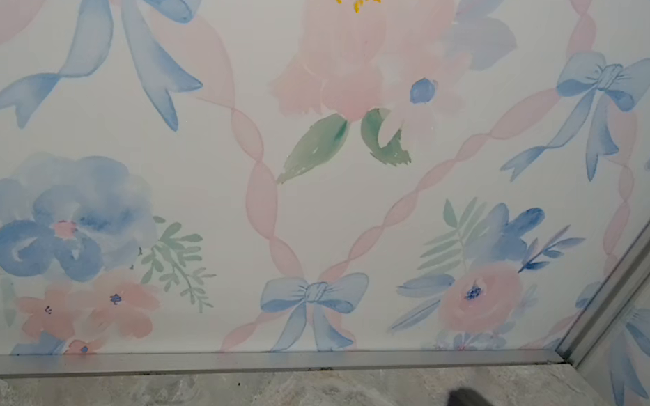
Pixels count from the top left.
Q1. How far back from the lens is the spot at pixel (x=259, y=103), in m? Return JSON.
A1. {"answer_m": 0.431}

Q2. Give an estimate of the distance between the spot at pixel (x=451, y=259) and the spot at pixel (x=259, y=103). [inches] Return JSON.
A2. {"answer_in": 14.2}

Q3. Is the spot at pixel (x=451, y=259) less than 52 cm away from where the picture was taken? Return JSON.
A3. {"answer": false}

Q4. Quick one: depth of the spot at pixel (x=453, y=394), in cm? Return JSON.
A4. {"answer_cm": 10.6}

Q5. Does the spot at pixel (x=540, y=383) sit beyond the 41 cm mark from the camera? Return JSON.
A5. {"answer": true}

